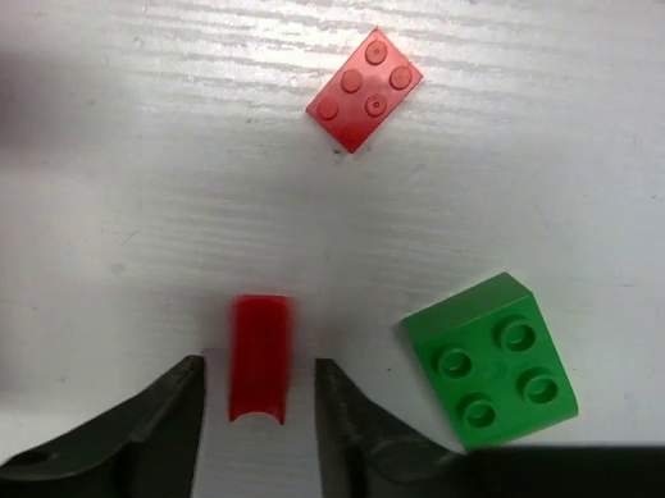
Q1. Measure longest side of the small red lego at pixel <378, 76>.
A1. 24 mm.

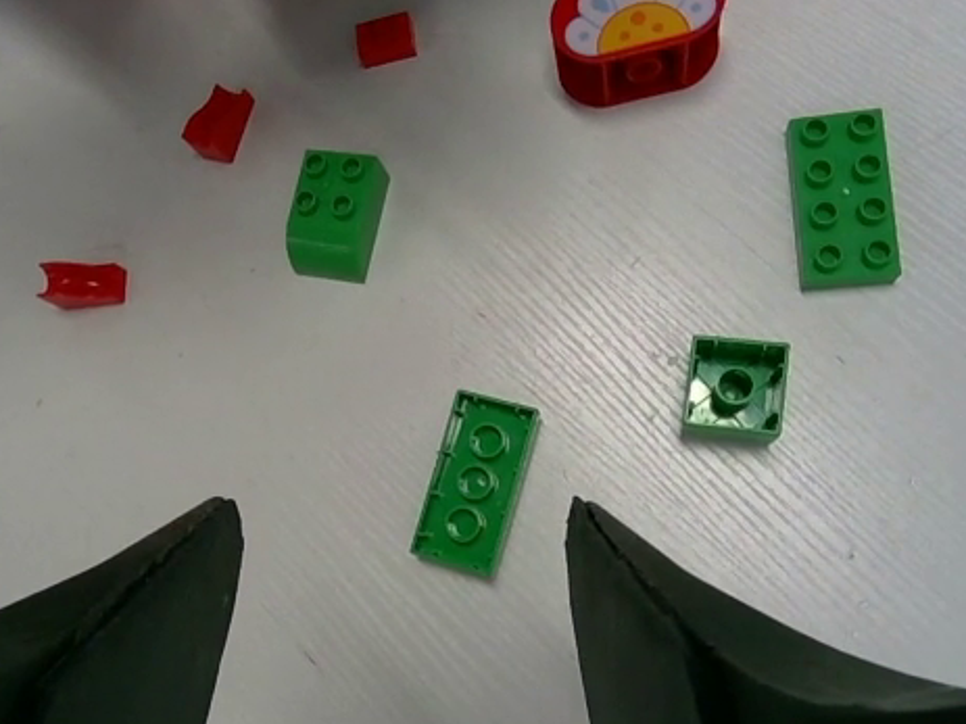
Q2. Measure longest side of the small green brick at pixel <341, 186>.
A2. 51 mm.

